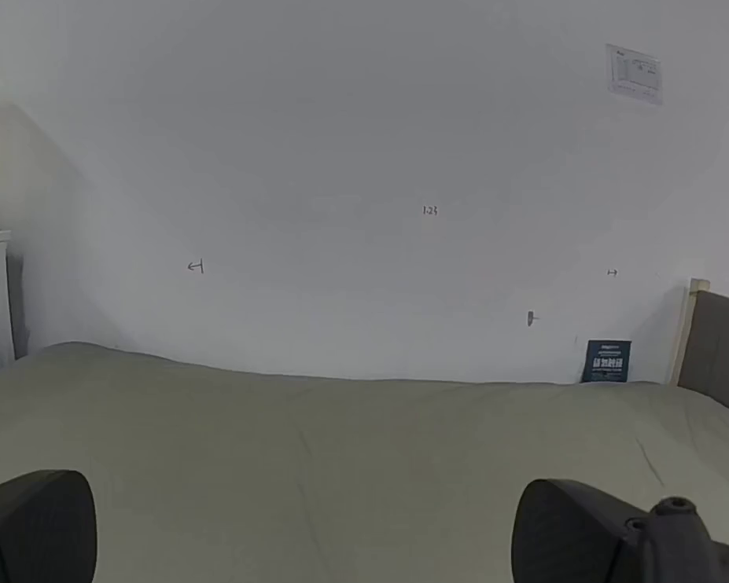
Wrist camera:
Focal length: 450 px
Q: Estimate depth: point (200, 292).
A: 1209 millimetres
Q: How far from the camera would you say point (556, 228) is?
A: 1235 millimetres
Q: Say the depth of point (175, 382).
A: 1010 millimetres
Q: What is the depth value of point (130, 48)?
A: 1070 millimetres
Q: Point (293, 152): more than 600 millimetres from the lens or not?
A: yes
